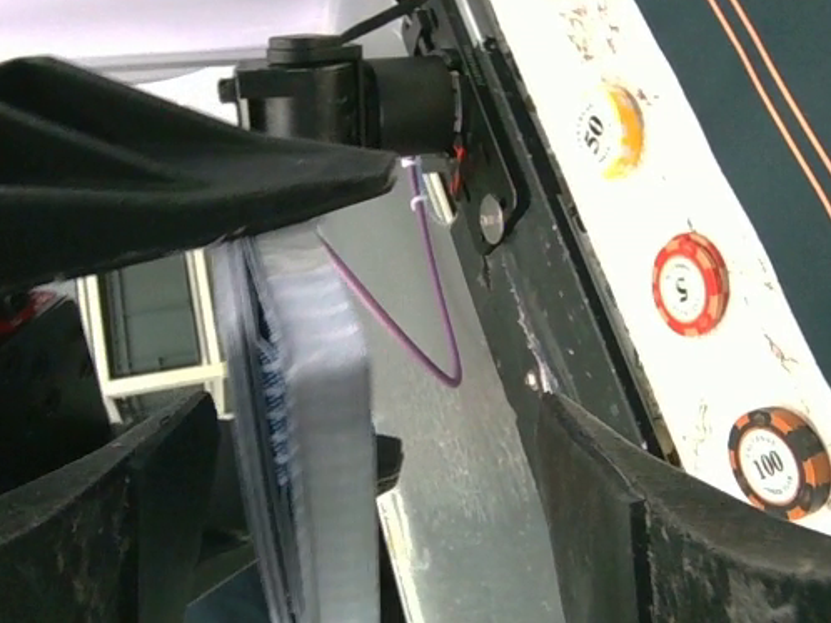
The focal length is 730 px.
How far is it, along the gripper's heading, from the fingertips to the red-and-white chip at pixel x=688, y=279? 11.3 centimetres in the pointing direction.
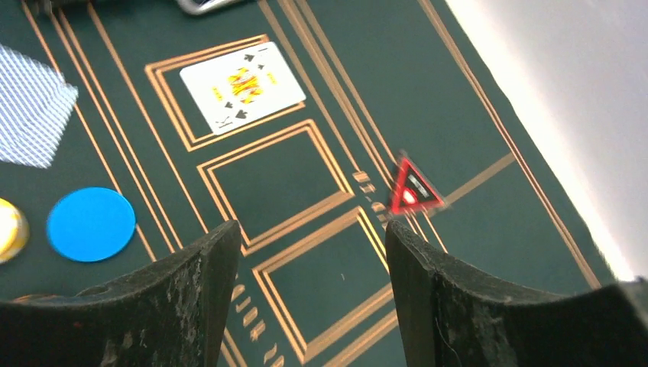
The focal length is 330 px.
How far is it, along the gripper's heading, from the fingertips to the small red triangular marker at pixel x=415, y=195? 11.3 centimetres in the pointing direction.
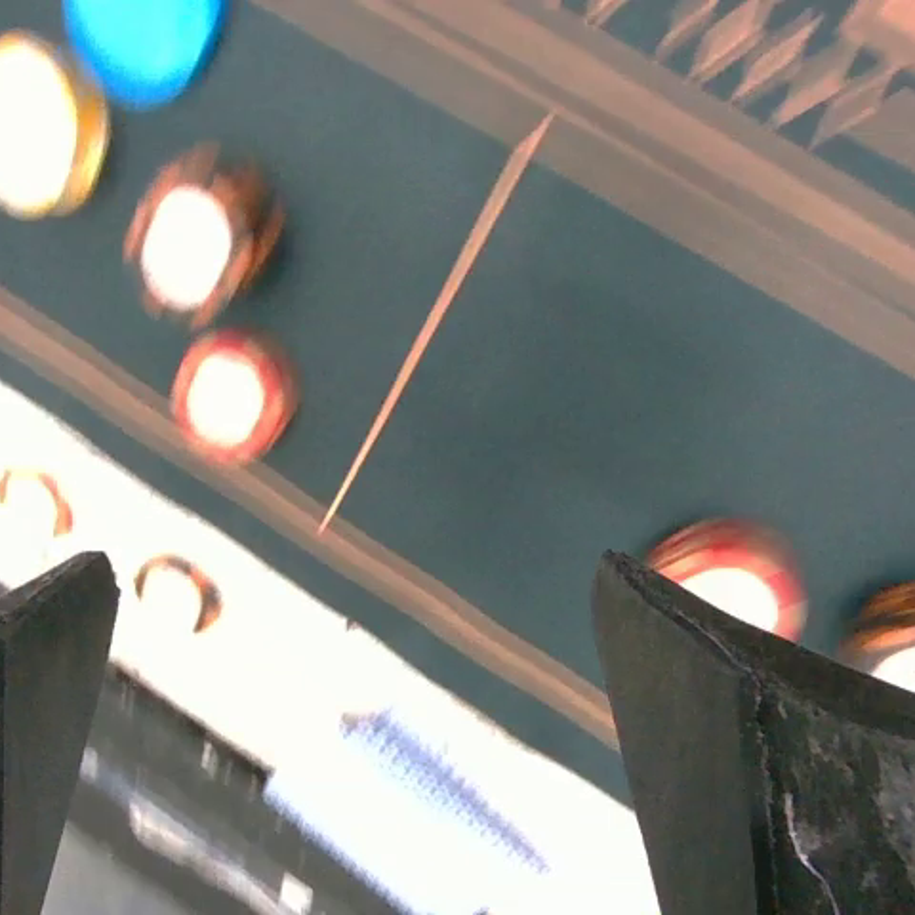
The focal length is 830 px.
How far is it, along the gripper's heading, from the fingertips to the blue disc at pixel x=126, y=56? 16.7 centimetres in the pointing direction.
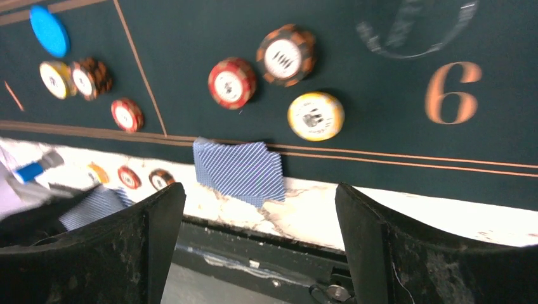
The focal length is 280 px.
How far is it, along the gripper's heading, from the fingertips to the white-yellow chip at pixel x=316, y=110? 7.9 centimetres in the pointing direction.
